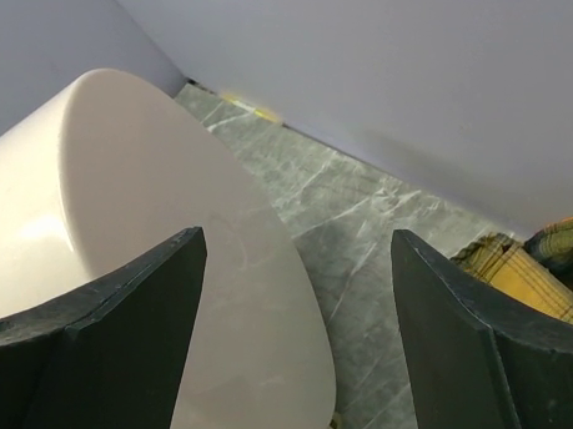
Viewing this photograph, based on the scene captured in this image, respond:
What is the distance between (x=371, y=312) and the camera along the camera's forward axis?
14.59 inches

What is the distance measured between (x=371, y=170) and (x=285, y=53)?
131 millimetres

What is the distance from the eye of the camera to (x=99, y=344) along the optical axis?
82mm

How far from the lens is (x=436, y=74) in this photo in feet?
0.820

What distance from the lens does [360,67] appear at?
0.309 meters

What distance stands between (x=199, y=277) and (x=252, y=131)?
438mm

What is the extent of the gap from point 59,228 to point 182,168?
0.313 feet

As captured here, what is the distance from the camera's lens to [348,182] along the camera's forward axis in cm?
44.5

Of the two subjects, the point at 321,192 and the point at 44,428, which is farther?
the point at 321,192

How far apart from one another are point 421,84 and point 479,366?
0.745 feet

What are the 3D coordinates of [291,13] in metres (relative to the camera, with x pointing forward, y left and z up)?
(0.311, -0.003, 0.131)

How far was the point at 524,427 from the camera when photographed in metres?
0.058

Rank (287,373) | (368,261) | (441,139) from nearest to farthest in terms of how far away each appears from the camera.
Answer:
1. (287,373)
2. (441,139)
3. (368,261)

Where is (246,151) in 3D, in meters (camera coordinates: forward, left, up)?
(0.556, 0.045, 0.072)

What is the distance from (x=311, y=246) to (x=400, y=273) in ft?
0.976

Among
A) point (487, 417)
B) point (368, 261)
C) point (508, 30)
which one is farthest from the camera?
point (368, 261)

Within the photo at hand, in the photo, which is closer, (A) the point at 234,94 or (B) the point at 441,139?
(B) the point at 441,139

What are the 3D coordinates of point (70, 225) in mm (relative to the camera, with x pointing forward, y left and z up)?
(185, 79, -4)

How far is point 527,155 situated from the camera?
9.96 inches

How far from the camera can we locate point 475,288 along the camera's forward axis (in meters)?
0.095

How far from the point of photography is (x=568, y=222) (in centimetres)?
23.0

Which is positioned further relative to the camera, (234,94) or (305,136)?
(234,94)

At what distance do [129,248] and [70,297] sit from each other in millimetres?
107
